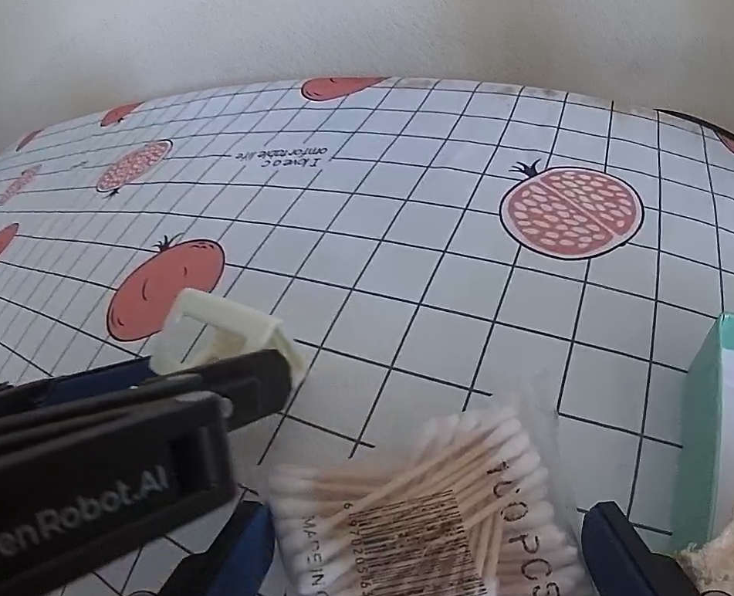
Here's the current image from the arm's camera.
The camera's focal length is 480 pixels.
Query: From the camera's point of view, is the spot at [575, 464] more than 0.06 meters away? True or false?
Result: True
